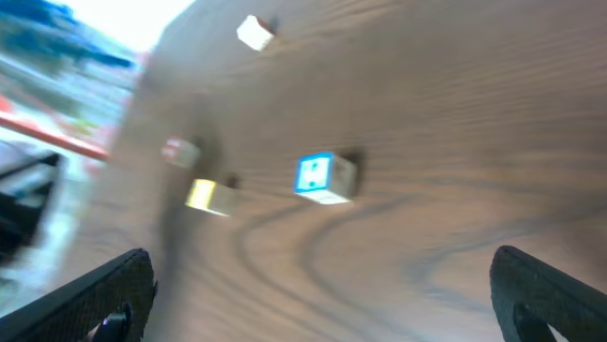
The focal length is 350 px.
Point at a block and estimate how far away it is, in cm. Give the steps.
Location: (325, 172)
Edge pixels: (296, 174), (354, 182)
Apparent size = √((354 - 296)² + (182 - 174)²) = 59 px
Physical size ≈ 4.5 cm
Depth = focal length · physical size / apparent size = 350 · 4.5 / 59 = 26.7 cm
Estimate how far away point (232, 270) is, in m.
0.326
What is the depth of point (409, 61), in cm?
27.5
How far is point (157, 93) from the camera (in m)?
0.738
